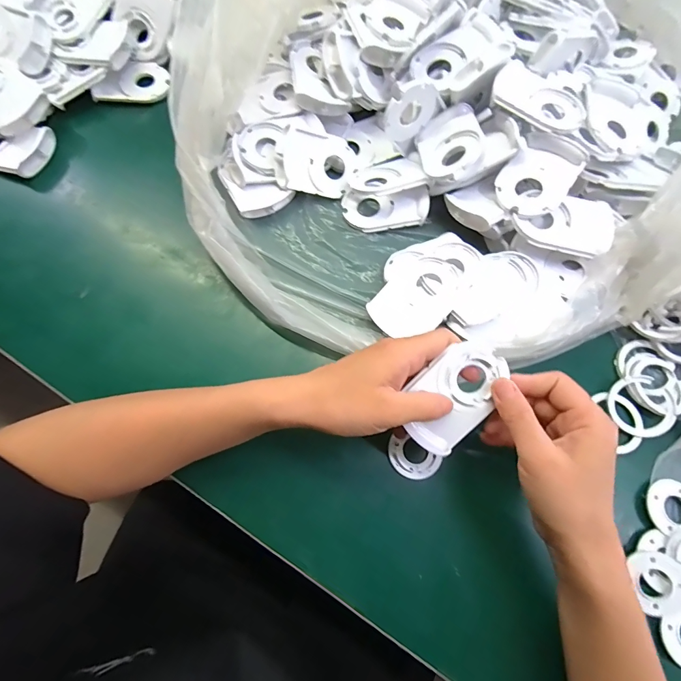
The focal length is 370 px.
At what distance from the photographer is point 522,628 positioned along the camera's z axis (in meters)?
0.277

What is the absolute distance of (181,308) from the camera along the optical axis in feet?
1.129

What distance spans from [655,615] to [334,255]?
1.276 feet

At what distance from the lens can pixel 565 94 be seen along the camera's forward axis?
1.160 feet

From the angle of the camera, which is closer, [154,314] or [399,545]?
[399,545]

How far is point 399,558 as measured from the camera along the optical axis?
0.940 ft

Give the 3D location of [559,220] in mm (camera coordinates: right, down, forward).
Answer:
(196, -107, 336)

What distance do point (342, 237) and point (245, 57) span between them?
17.2 cm

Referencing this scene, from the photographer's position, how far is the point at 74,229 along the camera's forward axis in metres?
0.359

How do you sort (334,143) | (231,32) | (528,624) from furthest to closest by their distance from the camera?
(334,143)
(231,32)
(528,624)

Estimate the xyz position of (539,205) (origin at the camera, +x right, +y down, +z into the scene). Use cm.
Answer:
(17.5, -11.8, 32.9)

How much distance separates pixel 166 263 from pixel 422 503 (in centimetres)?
31.4

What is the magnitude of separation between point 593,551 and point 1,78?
649 mm

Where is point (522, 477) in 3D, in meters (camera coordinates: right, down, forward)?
(0.119, 0.089, 0.244)

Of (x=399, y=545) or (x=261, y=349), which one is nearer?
(x=399, y=545)

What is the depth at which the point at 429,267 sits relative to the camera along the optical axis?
339 mm

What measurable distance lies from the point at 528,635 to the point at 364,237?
13.95 inches

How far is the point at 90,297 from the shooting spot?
34.3 centimetres

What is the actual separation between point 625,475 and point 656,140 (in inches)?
14.64

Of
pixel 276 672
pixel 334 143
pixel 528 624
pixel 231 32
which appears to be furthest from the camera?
pixel 334 143

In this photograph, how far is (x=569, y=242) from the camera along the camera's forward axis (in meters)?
0.330

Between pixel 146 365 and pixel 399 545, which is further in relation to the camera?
pixel 146 365

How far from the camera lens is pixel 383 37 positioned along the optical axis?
368 millimetres
